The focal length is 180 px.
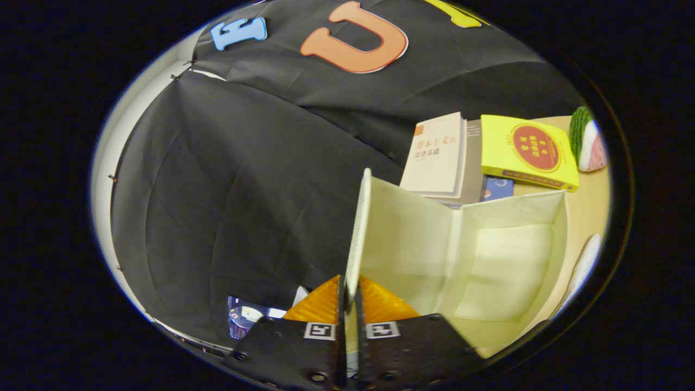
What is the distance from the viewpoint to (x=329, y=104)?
1.920 ft

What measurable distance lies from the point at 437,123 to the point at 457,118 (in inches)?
2.92

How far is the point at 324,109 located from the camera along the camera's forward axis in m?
0.619

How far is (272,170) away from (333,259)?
583mm

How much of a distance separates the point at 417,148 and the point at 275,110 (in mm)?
589

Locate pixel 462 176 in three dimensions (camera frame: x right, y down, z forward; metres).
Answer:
(0.260, -0.062, 0.350)

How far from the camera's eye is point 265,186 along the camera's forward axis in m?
0.673

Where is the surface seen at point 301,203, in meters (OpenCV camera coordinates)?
(-0.223, 0.022, 0.746)

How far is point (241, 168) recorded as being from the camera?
61.7 cm

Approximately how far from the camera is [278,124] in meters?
0.619

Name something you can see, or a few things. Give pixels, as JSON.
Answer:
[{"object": "storage box", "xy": [510, 266]}]

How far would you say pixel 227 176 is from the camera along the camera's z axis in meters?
0.597

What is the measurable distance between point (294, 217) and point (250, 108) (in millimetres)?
601

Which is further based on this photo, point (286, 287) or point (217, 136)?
point (286, 287)

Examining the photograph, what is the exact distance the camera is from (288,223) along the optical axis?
743 mm

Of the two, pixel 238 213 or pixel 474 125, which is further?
pixel 238 213

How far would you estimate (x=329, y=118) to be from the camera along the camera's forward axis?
662 mm

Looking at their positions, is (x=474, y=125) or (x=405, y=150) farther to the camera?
(x=405, y=150)
